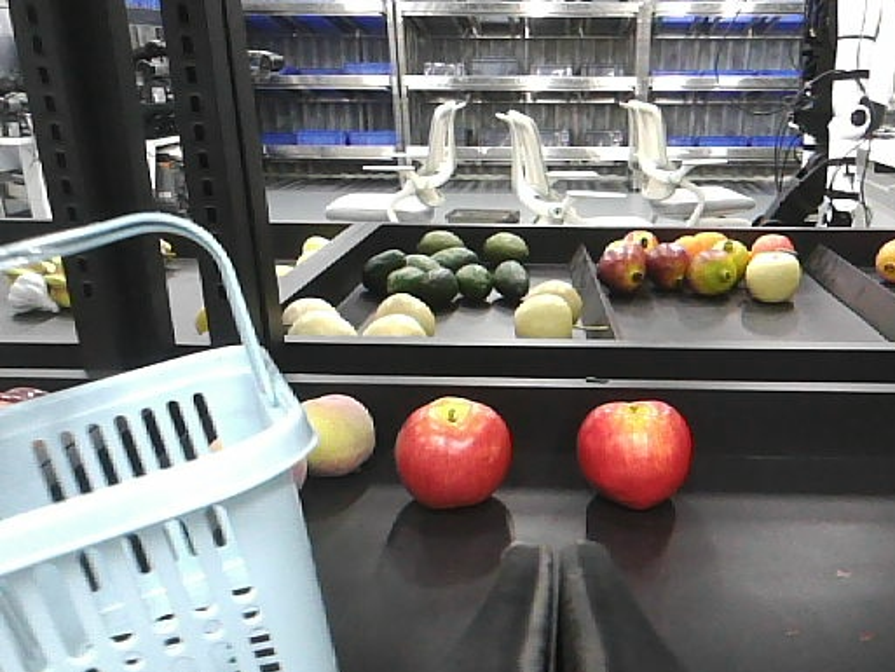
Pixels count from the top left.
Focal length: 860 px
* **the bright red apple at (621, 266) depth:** 4 feet.
